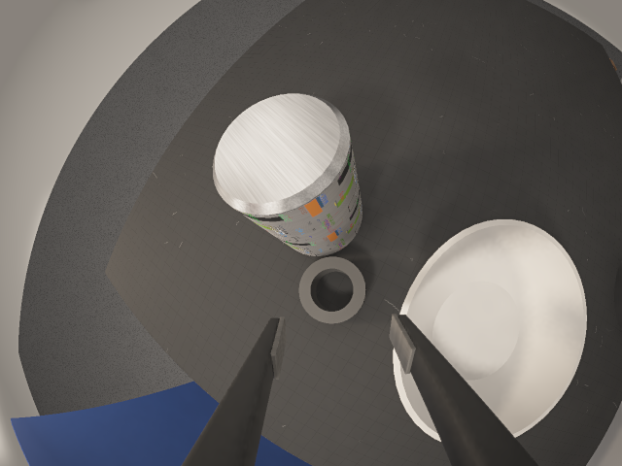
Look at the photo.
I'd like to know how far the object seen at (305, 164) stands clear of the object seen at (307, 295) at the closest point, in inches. 0.2
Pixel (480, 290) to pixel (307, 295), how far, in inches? 5.4
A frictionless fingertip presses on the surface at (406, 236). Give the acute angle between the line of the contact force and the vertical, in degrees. 0
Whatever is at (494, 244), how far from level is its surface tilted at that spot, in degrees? 60
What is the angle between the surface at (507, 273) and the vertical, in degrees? 35
